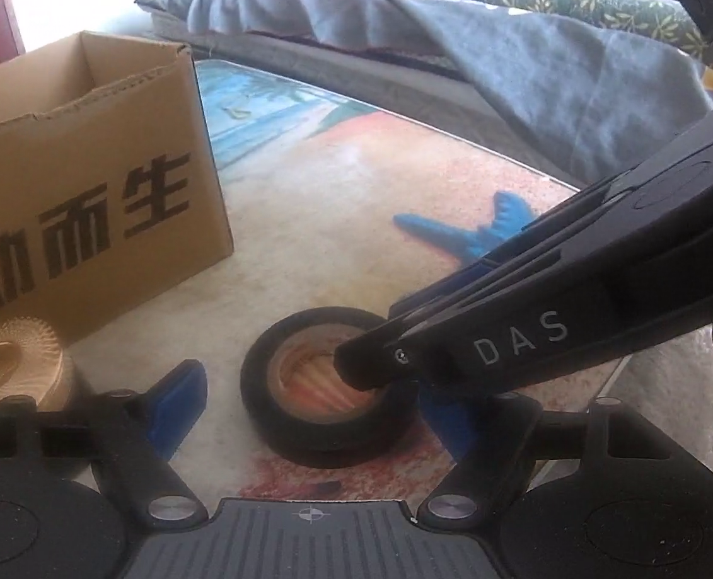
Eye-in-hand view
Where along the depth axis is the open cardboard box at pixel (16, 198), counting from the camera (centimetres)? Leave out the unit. 14.2
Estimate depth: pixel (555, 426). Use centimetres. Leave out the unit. 9.0
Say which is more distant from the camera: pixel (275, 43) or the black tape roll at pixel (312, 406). pixel (275, 43)
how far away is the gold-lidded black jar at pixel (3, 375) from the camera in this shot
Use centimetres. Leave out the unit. 12.7
